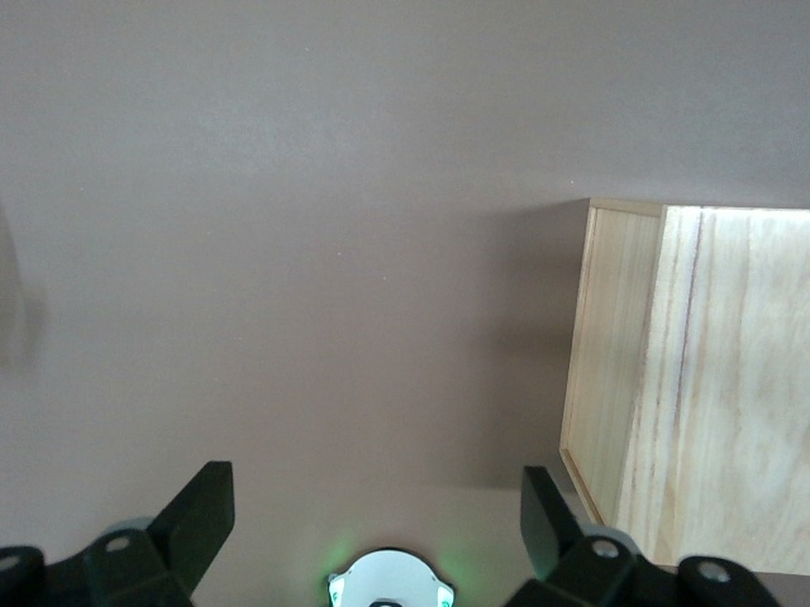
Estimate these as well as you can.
<question>lateral delta fingertips to the box seen at (709, 378)</question>
<answer>Right 27.2 centimeters</answer>
<question>Report the distance the box seen at (709, 378) lies ahead of the fingertips along the gripper's heading.</question>
<answer>About 25.9 centimeters</answer>
